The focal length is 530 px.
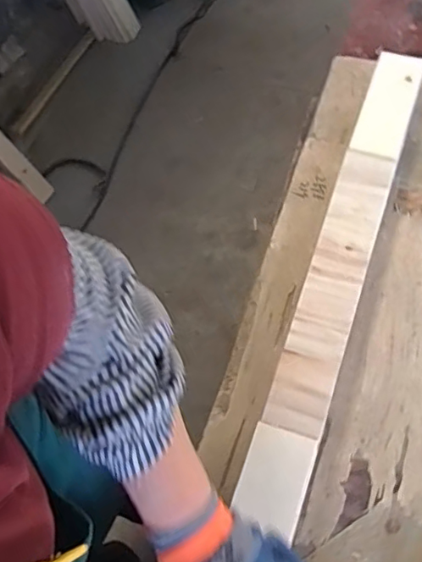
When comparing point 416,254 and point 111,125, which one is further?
point 111,125

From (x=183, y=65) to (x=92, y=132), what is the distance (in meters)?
0.402

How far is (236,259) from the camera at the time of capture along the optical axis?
154.9cm

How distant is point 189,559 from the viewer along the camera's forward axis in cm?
42.4

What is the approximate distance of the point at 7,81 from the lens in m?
1.998

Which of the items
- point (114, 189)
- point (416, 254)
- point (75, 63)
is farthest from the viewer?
point (75, 63)

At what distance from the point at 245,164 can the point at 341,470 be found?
4.223ft

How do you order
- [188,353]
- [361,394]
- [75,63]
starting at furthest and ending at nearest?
[75,63]
[188,353]
[361,394]

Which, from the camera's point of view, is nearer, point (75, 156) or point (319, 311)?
point (319, 311)

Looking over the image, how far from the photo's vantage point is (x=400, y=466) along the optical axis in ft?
1.962

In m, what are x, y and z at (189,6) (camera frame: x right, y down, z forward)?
(-0.070, -1.012, 2.044)

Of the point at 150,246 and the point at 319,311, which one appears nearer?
the point at 319,311

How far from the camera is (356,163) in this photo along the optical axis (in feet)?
2.408

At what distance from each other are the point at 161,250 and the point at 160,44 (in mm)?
846

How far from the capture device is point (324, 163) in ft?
2.669

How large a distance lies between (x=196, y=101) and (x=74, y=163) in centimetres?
46.1

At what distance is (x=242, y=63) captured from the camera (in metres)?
1.894

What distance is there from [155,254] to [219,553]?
1234 millimetres

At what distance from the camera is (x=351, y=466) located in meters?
0.609

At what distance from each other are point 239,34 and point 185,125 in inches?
16.17

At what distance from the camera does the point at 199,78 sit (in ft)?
6.264

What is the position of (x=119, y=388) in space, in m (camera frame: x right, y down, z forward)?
(-0.064, 0.078, 0.391)

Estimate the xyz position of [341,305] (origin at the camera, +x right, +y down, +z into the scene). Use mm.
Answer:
(164, 31, 650)
